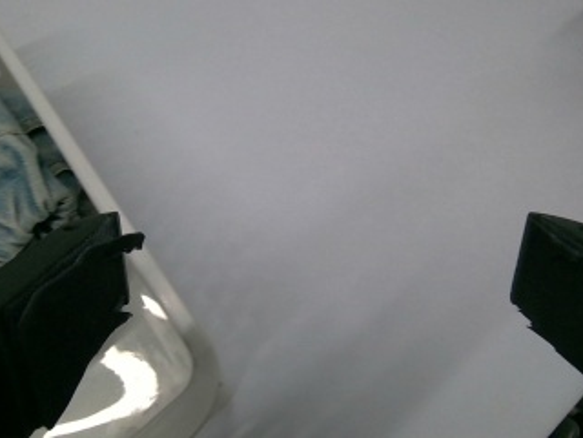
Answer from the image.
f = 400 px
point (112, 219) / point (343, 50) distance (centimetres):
25
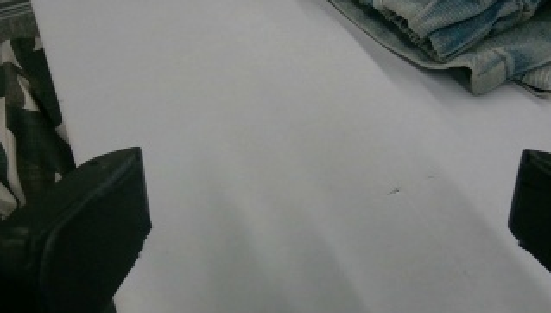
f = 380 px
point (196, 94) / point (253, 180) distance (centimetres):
6
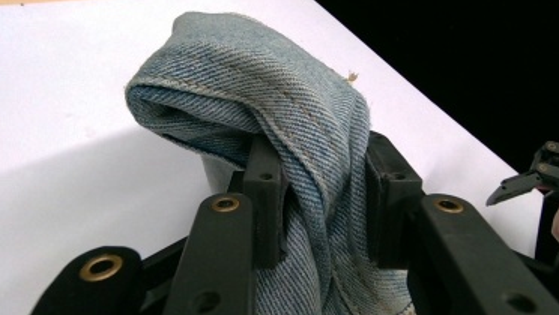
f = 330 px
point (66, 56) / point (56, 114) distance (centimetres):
6
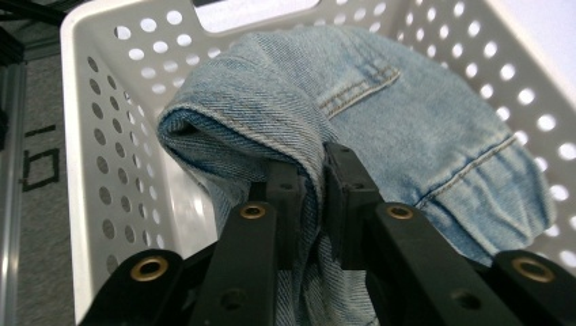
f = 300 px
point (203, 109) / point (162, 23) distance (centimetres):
10
